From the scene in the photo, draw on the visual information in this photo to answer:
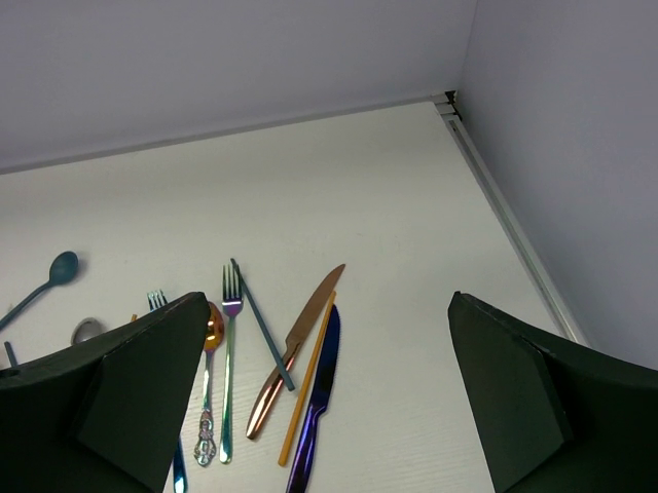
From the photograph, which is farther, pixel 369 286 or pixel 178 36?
pixel 178 36

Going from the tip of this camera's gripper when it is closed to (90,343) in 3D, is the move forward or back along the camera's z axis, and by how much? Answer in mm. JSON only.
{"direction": "back", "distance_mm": 54}

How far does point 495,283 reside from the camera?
0.46m

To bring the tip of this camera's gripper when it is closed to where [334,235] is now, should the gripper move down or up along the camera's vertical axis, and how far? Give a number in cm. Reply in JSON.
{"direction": "up", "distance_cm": 3.2}

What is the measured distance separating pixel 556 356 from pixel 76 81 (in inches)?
26.37

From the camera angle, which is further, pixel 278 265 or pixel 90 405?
pixel 278 265

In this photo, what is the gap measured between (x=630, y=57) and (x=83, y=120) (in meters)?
0.68

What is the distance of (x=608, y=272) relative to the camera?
409mm

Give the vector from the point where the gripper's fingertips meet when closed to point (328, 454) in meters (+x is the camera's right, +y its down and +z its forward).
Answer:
(0.003, 0.173, 0.223)

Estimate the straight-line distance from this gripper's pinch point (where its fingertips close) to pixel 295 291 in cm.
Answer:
32.7

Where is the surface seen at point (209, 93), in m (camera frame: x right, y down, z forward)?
(-0.176, -0.229, 0.611)

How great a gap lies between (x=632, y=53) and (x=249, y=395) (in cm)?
46.8

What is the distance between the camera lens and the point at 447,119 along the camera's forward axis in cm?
65.0

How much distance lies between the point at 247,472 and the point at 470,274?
0.31 m

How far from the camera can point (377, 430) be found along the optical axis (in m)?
0.38

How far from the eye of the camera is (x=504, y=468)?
101mm

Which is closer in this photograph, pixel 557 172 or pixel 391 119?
pixel 557 172

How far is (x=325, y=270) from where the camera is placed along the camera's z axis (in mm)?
486

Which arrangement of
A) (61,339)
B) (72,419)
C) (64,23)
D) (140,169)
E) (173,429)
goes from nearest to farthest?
1. (72,419)
2. (173,429)
3. (61,339)
4. (64,23)
5. (140,169)

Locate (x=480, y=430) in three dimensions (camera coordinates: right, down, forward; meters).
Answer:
(0.045, 0.054, 0.117)

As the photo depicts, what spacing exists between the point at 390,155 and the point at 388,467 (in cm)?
40.4

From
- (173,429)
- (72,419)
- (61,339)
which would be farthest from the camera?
(61,339)

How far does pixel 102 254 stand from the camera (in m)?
0.52

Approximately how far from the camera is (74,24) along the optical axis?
0.50m

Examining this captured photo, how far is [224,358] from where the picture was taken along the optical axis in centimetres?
43.2

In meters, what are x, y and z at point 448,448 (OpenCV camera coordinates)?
(0.113, 0.187, 0.369)

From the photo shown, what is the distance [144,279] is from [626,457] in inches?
20.15
